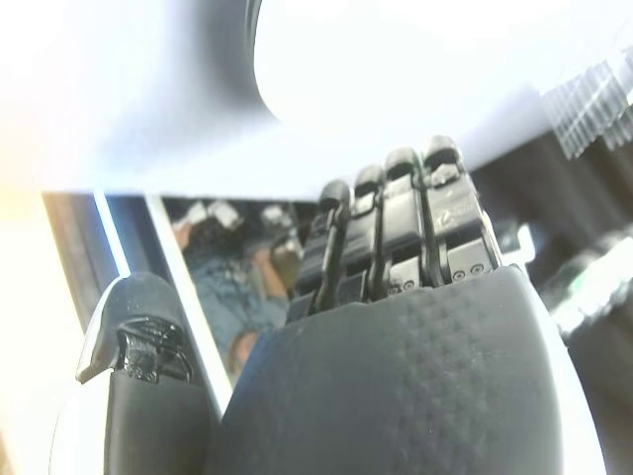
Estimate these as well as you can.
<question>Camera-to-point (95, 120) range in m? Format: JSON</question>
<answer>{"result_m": 0.188}</answer>
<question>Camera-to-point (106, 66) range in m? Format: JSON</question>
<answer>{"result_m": 0.160}</answer>
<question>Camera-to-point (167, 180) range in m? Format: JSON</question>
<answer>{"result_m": 0.285}</answer>
